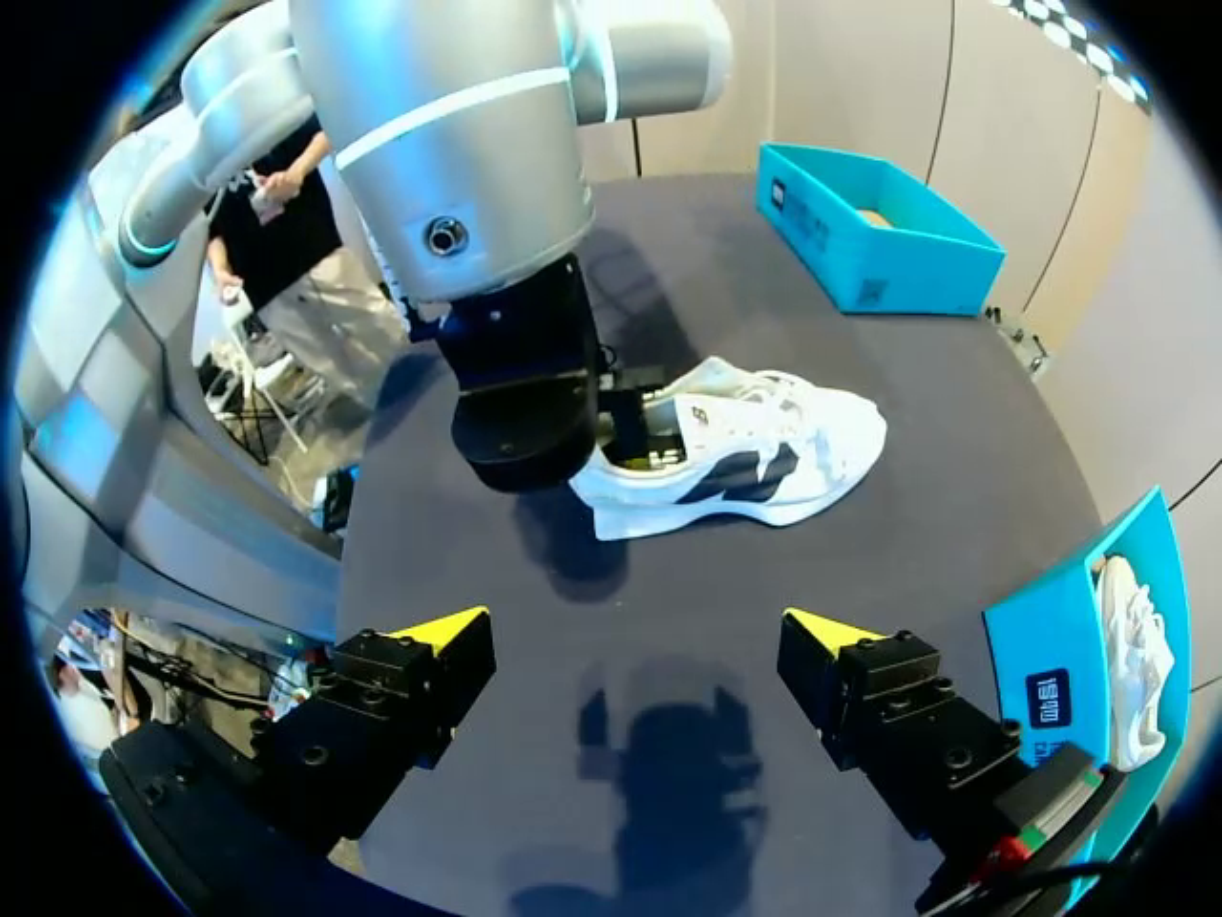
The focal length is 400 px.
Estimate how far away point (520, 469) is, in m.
0.167
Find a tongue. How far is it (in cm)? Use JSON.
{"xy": [711, 421], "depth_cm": 28.3}
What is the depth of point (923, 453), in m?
0.354
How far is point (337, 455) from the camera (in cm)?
143.3
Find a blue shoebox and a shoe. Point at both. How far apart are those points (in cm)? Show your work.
Blue shoebox: at (923, 258), depth ≈ 37.7 cm
Shoe: at (778, 447), depth ≈ 28.6 cm
Gap across the image ≈ 37.9 cm
Depth gap = 37.7 − 28.6 = 9.1 cm
Straight-line distance = √(gap across the image² + depth gap²) = √(37.9² + 9.1²) = 39.0 cm
